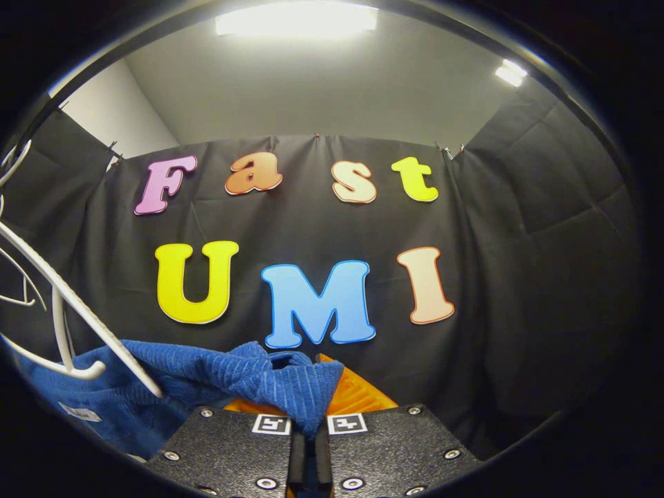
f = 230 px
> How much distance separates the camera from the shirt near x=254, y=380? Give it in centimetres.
8.8 cm
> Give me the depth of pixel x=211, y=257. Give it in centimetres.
61.6 cm
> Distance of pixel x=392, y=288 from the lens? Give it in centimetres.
68.9 cm
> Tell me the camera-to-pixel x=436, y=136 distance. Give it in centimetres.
215.8 cm
